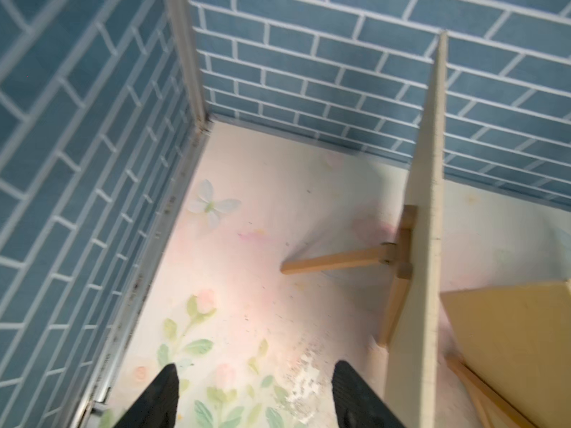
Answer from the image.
Query: Robot self-check: advance 30 centimeters in gripper direction; still short of the wooden strip at (x=381, y=254)? Answer yes or no.
Result: No
Query: what's the side-to-side gap from the fingers to the wooden strip at (x=381, y=254)
Result: 16.4 centimeters to the right
